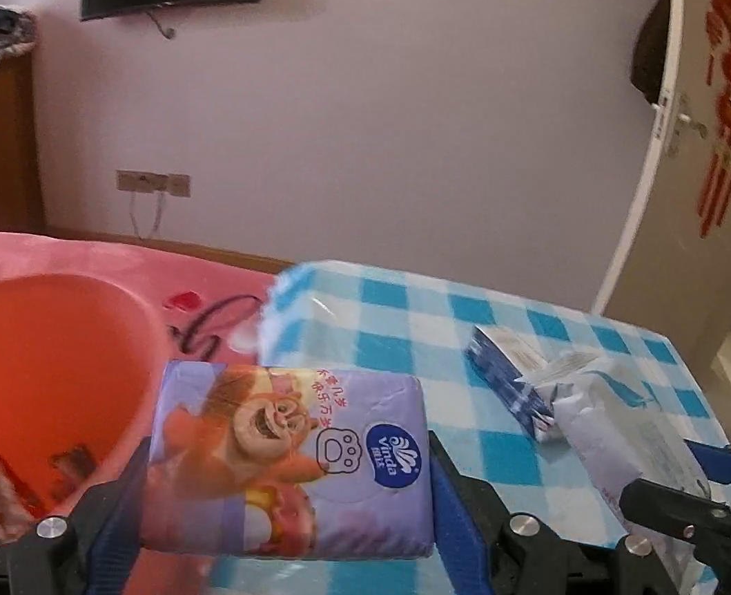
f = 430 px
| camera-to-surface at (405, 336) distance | 17 inches |
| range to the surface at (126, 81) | 51 inches |
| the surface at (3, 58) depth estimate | 39 inches |
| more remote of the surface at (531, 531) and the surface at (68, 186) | the surface at (68, 186) |
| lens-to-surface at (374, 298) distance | 20 inches |
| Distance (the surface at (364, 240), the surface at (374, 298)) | 44 inches |
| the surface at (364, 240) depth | 63 inches |
